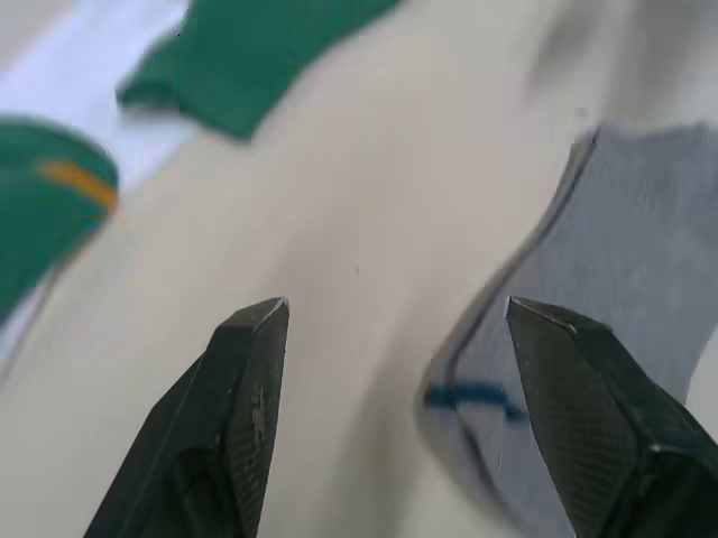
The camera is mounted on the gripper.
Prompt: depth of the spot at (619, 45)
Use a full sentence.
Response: From the lens, the spot at (619, 45) is about 26.1 cm away.

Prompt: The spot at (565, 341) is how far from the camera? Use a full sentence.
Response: The distance between the lens and the spot at (565, 341) is 7.5 cm.

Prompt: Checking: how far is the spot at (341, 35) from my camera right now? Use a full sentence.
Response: The distance between the lens and the spot at (341, 35) is 23.3 cm.

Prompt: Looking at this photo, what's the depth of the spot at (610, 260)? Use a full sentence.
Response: Measured from the camera, the spot at (610, 260) is 18.9 cm away.

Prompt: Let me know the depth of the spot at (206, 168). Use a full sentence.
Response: Looking through the camera, the spot at (206, 168) is about 19.1 cm away.

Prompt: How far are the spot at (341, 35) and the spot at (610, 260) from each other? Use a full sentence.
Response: The estimated distance from the spot at (610, 260) to the spot at (341, 35) is 17.4 cm.

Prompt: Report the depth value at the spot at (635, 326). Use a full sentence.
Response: The spot at (635, 326) is at a depth of 17.6 cm.

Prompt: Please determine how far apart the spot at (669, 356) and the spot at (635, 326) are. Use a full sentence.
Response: distance from the spot at (669, 356) to the spot at (635, 326) is roughly 1.6 cm

